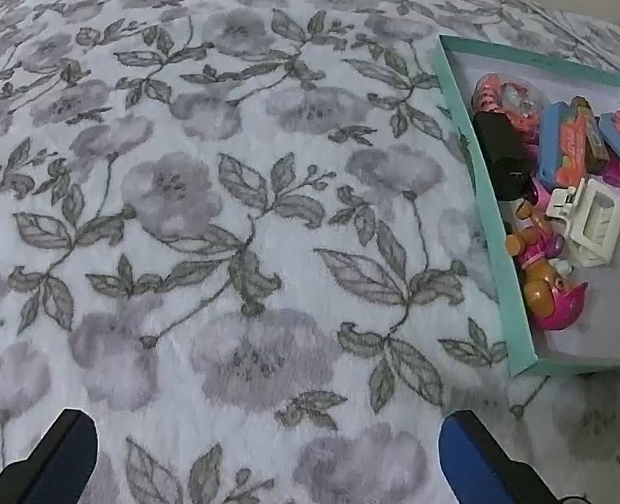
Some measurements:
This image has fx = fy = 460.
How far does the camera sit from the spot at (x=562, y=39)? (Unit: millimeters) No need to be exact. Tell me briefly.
Estimated at 449 mm.
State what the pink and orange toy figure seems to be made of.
plastic
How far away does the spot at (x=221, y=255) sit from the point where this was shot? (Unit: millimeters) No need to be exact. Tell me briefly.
Close to 267 mm.
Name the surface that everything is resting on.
a floral blanket or bedspread
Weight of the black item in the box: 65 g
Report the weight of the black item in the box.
The black item in the box weighs 65 g.
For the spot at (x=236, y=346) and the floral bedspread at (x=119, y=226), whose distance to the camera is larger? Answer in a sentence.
The more distant is the floral bedspread at (x=119, y=226).
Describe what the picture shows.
A teal-edged box holding small colorful toys and other items sits on a white fabric with a grey floral pattern, with two dark gripper tips at the bottom edge.
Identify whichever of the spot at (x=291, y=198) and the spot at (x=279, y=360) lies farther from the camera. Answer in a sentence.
The spot at (x=291, y=198) is farther.
